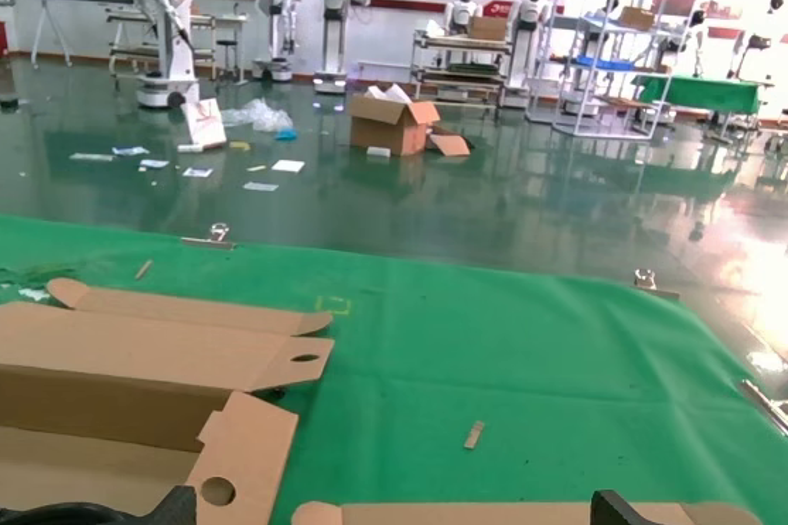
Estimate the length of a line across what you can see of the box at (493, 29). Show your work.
Physical span ≈ 35.0 cm
Edge pixels: (468, 29), (507, 29)
Span in the image = 507 − 468 = 39 px
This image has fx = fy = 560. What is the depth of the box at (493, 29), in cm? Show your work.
Depth = focal length × physical span / span in the image = 560 × 35.0 / 39 = 502.6 cm
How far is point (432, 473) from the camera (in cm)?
40.6
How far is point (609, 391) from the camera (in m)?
0.511
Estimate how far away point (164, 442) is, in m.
0.407
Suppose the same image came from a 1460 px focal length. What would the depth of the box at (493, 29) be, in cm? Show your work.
Depth = focal length × physical span / span in the image = 1460 × 35.0 / 39 = 1310.3 cm
